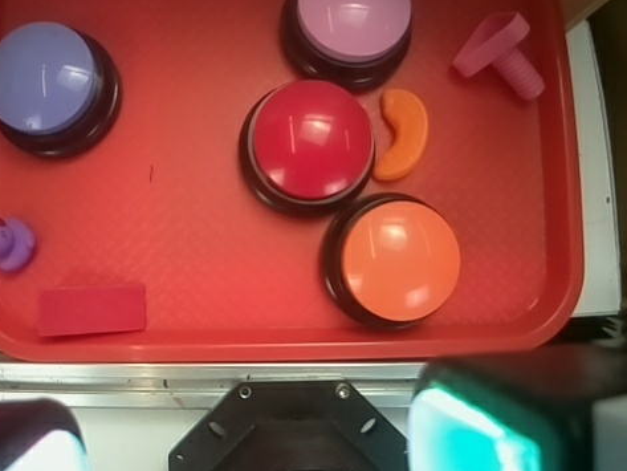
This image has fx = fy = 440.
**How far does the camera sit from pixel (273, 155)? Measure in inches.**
Looks like 10.3in.

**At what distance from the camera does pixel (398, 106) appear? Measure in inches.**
11.7in, roughly.

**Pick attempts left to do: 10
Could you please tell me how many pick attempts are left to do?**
10 pick attempts

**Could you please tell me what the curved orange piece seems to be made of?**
It seems to be made of plastic or painted wood.

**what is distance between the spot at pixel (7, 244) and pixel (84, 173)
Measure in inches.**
roughly 2.6in

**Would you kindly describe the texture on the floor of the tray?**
It has a fine, raised crosshatched texture.

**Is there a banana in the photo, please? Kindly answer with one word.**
No

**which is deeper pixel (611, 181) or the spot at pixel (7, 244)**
That's pixel (611, 181).

